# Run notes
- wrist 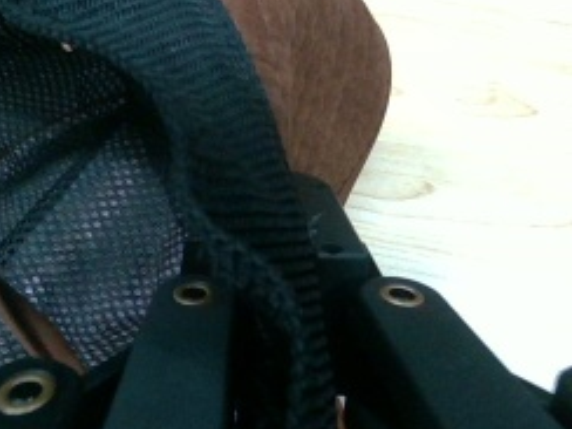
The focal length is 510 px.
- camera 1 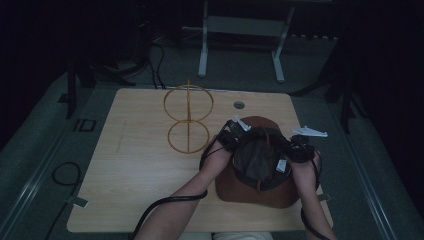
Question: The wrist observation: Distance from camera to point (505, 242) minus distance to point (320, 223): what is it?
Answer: About 143 mm.

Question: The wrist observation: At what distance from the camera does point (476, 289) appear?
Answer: About 226 mm.

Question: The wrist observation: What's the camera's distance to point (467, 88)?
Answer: About 290 mm.

